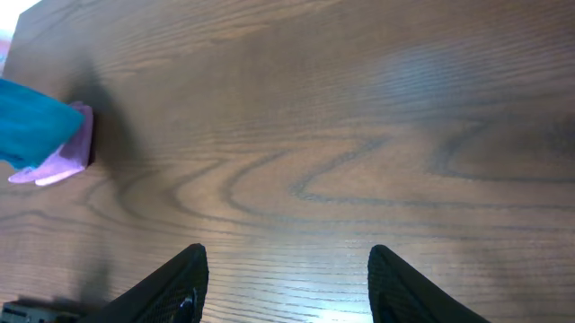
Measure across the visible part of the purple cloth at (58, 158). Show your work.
Actual size ≈ 16.3 cm
Endpoints: (37, 184), (93, 118)
Size in pixels = √((93 - 37)² + (184 - 118)²) = 87 px
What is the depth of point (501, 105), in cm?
24.7
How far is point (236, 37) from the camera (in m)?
0.41
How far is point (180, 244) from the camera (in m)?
0.37
